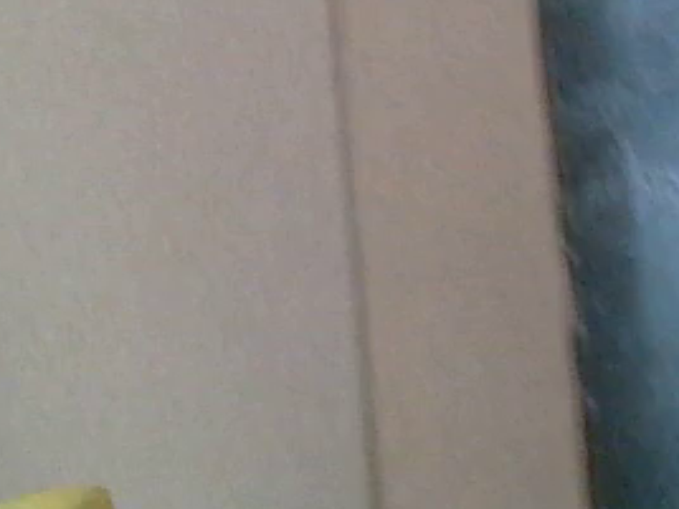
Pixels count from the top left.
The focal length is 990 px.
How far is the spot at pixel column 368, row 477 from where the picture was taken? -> roughly 16.5 cm
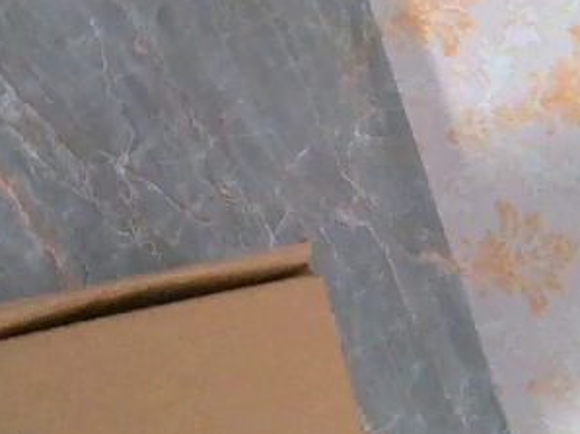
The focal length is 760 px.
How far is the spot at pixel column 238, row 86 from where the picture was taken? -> roughly 33.9 cm
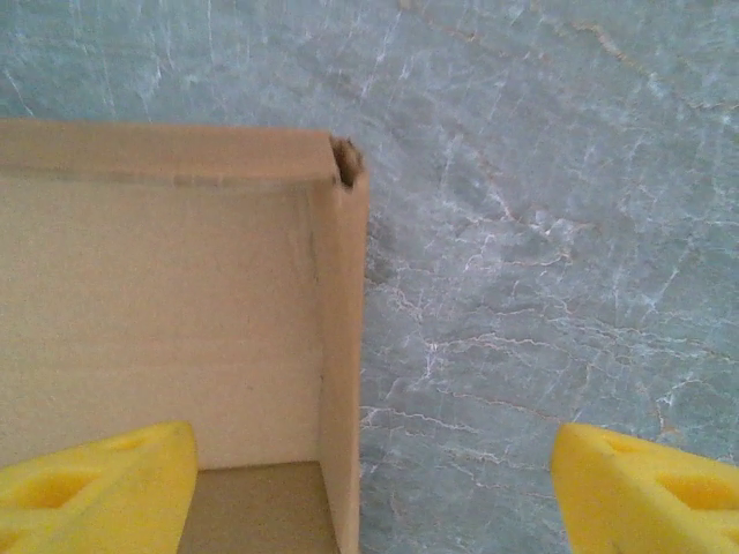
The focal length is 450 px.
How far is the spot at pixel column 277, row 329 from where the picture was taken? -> roughly 20.4 cm
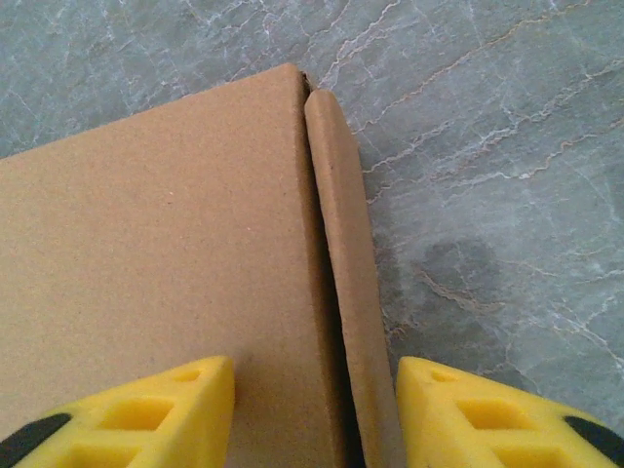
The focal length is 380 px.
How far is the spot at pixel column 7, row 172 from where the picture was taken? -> roughly 12.7 cm
